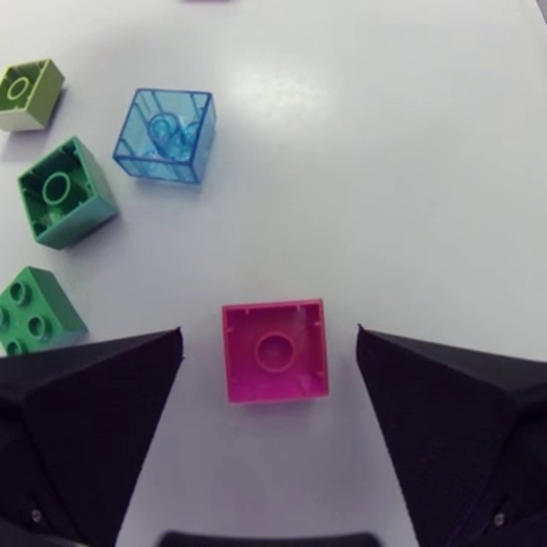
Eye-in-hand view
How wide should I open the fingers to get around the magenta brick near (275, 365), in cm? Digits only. 3
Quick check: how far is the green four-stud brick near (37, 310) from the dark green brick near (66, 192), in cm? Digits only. 5
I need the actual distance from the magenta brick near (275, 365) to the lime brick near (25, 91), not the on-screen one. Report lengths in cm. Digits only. 17
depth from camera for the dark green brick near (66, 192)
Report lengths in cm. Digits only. 11
